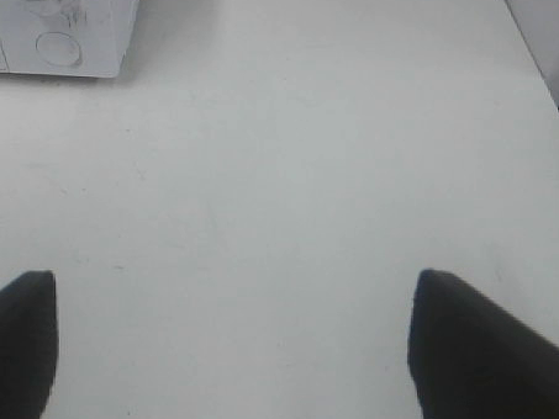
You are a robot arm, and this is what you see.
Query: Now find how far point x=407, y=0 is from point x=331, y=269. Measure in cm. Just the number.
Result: 36
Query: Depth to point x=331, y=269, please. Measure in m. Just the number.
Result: 0.44
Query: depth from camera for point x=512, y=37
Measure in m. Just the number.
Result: 0.63
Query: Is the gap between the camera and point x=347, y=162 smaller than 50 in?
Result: yes
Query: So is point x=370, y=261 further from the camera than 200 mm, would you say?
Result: yes
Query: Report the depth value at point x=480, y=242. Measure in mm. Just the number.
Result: 464
